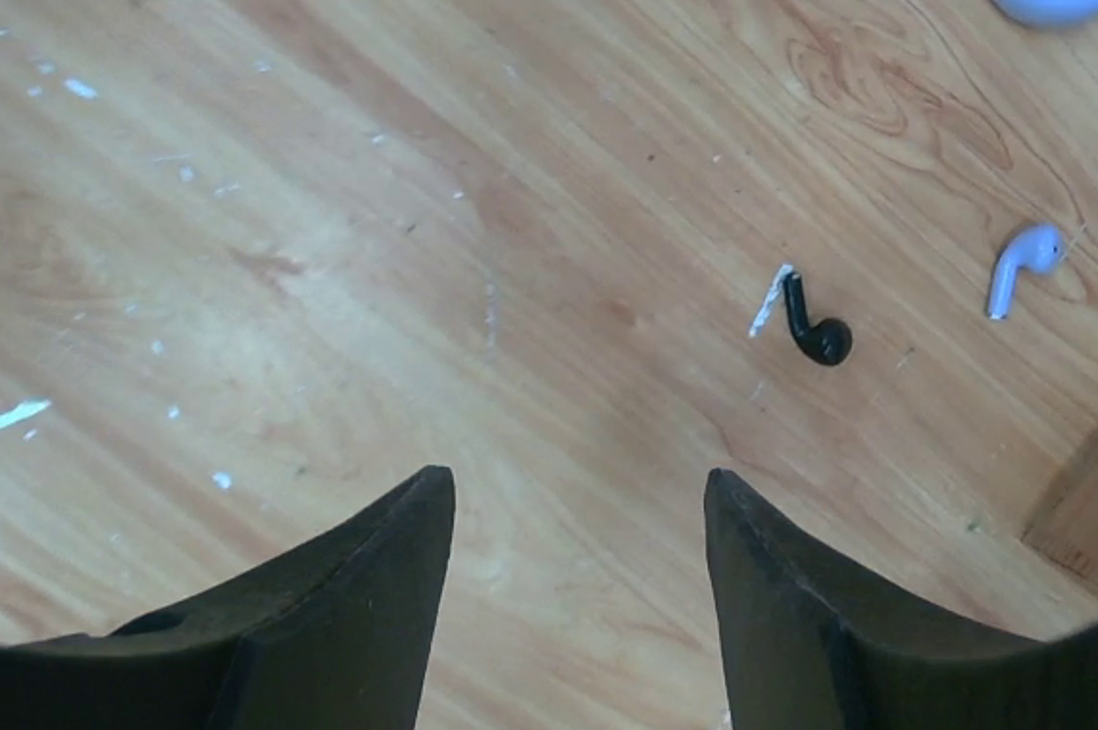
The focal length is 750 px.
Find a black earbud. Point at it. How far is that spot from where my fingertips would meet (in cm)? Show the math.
Where the fingertips would meet: at (577, 489), depth ≈ 14.9 cm
Black earbud: at (827, 342), depth ≈ 23.8 cm
Ahead = object depth - fingertip depth = 23.8 - 14.9 = 8.9 cm
Right of the fingertips ≈ 7.6 cm
Down from the fingertips ≈ -3.5 cm
Distance = √(ahead² + right² + down²) = √(8.9² + 7.6² + (-3.5)²) = 12.2 cm
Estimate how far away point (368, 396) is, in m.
0.241
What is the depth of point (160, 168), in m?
0.227
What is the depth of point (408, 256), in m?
0.235
